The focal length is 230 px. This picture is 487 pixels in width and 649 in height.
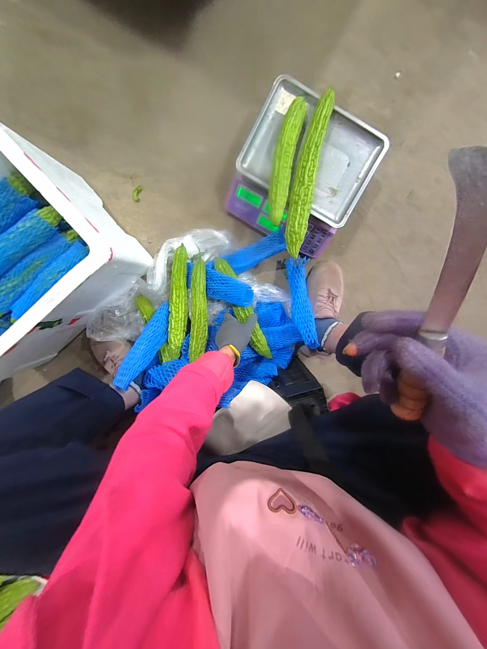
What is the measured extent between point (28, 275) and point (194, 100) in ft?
1.887

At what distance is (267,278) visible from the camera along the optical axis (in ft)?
2.087

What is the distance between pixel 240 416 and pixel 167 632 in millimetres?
331

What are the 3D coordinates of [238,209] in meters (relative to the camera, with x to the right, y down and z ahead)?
(-0.011, -0.287, 0.570)

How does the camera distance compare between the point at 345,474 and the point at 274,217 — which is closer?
the point at 345,474

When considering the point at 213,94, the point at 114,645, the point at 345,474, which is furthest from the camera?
the point at 213,94

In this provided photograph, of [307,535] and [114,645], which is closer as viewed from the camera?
[114,645]

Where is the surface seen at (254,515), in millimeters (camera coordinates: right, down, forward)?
(10, 171, 204)

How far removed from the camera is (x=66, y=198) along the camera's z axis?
0.394 m

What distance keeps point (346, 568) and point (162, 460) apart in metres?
0.188

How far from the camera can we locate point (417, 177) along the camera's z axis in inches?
22.59

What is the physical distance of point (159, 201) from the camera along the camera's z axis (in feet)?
1.964

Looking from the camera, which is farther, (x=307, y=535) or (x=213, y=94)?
(x=213, y=94)

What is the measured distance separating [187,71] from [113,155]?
0.899 ft

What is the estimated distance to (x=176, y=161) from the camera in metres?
0.593

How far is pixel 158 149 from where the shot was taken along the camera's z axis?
589 millimetres

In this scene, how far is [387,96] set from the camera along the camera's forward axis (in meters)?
0.553

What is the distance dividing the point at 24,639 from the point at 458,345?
0.314 meters

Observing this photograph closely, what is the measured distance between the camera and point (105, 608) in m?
0.130

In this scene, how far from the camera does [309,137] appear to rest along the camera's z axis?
449 mm

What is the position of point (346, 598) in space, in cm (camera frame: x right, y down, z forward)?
(7.0, 18.6, 15.5)

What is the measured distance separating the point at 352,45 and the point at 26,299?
0.947 metres

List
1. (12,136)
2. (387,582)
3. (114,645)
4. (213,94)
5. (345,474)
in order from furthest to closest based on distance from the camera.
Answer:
(213,94) > (12,136) > (345,474) > (387,582) > (114,645)
